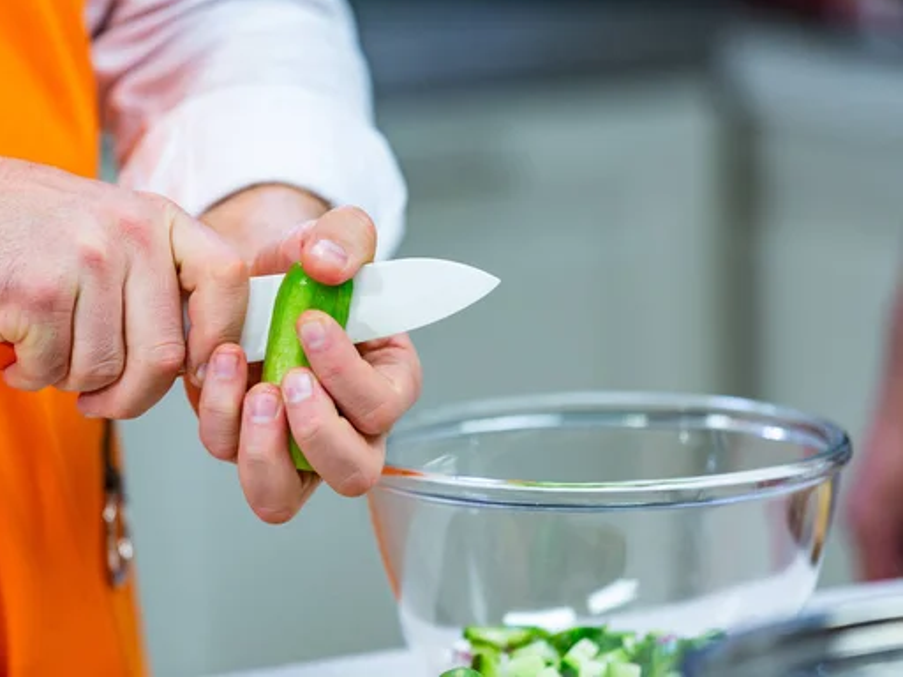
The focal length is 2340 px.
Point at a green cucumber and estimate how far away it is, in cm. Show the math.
Location: (286, 335)
Edges: (297, 468), (302, 267)
Size in pixels = sqrt((302 - 297)**2 + (468 - 267)**2) = 201 px
True size ~ 8.2 cm
Distance from the camera = focal length * true size / size in pixels = 2340 * 8.2 / 201 = 95.5 cm
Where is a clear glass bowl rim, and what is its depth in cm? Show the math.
Location: (612, 491)
Edges: (387, 455), (849, 448)
Size in pixels = sqrt((849 - 387)**2 + (455 - 448)**2) = 462 px
True size ~ 19.4 cm
Distance from the camera = focal length * true size / size in pixels = 2340 * 19.4 / 462 = 98.3 cm
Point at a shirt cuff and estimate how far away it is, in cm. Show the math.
Location: (268, 154)
Edges: (141, 140), (399, 171)
Size in pixels = sqrt((399 - 141)**2 + (171 - 140)**2) = 260 px
True size ~ 13.2 cm
Distance from the camera = focal length * true size / size in pixels = 2340 * 13.2 / 260 = 118.8 cm
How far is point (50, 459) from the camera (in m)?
1.146
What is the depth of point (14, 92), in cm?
112.6
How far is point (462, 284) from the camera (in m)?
0.965
